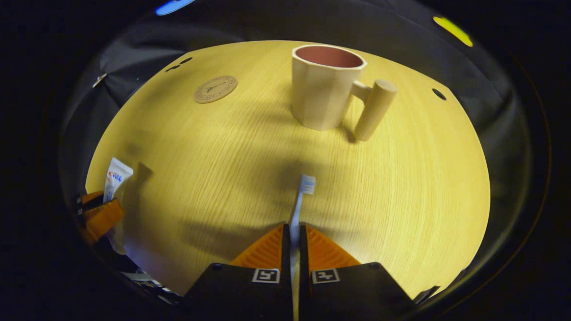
What's the camera's distance to the toothbrush located at 299,204? Measure in inches. 5.9
Compare the depth of the coaster located at 215,88 and the cup located at 324,93. Which is farther? coaster
Please report the distance between the lens and the spot at 352,132. Measure in inches. 7.4
Distance of the toothbrush located at 299,204 relative to the cup located at 324,93? Measure in inches. 4.9
Which is farther away in this picture, the spot at 282,100 or the spot at 215,60? spot at 215,60
Can you tell if the spot at 322,212 is more than 10 inches away from the camera? (Y/N) N.
